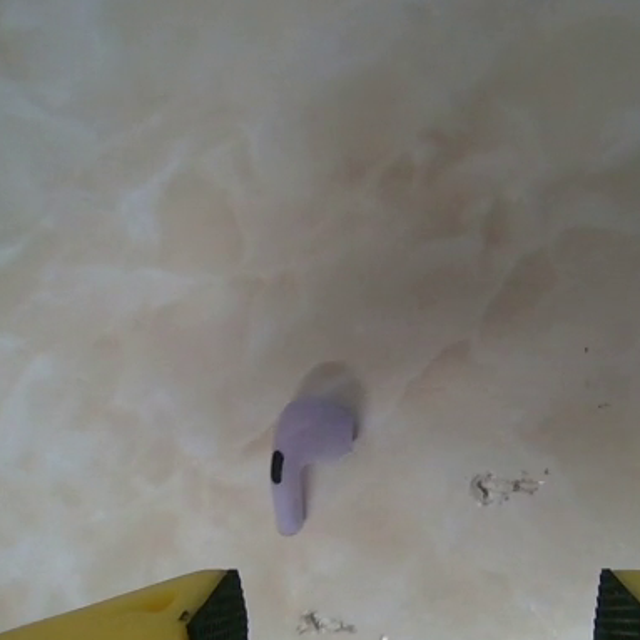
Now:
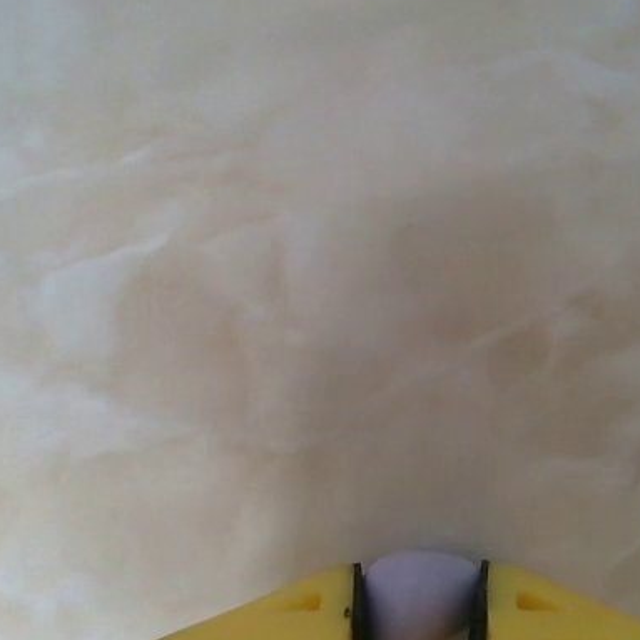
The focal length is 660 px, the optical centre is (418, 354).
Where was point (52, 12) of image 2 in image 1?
[100, 41]
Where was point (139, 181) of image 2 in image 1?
[160, 128]
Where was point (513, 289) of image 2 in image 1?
[385, 138]
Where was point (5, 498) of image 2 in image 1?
[115, 345]
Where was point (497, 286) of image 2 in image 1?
[375, 139]
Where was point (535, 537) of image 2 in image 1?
[430, 298]
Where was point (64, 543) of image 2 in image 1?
[151, 367]
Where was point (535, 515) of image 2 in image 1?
[427, 284]
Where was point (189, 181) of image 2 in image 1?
[188, 121]
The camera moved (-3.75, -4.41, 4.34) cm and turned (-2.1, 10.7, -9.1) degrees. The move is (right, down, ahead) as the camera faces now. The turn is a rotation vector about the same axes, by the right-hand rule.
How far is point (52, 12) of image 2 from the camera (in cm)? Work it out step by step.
In image 1: (100, 41)
Lens distortion: small
Without the rotation = (100, 41) rotated by (2.1, -10.7, 9.1) degrees = (-11, -90)
Shift in y = -90 - 12 = -102 px
Pixels from centre = -90 - 354 = -444 px
Depth = (focal length × move down - pixels from centre × move ahead) / shift = (660 × (-4.41) - (-444) × 4.34) / (-102) = (-2910.6 - (-1926.96)) / (-102) = -983.64 / (-102) = 9.6 cm
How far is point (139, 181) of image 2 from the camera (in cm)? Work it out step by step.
In image 1: (160, 128)
Lens distortion: small
Without the rotation = (160, 128) rotated by (2.1, -10.7, 9.1) degrees = (47, 25)
Shift in y = 25 - 181 = -156 px
Pixels from centre = 25 - 354 = -329 px
Depth = (focal length × move down - pixels from centre × move ahead) / shift = (660 × (-4.41) - (-329) × 4.34) / (-156) = (-2910.6 - (-1427.86)) / (-156) = -1482.74 / (-156) = 9.5 cm
